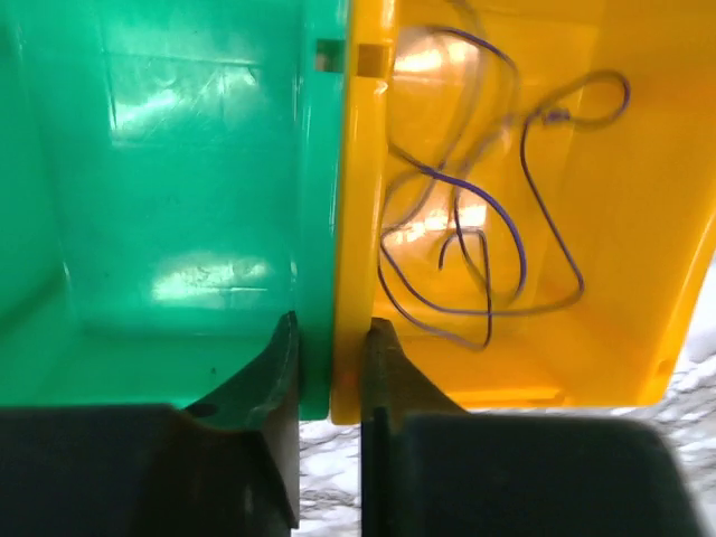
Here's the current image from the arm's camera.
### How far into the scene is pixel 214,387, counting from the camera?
Approximately 17.0 centimeters.

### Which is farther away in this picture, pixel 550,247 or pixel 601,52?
pixel 550,247

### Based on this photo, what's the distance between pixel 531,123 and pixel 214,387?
Around 17.4 centimeters.

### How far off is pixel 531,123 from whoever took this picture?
It's roughly 19.2 centimeters from the lens.

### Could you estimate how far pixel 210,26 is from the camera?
Approximately 16.1 centimeters.

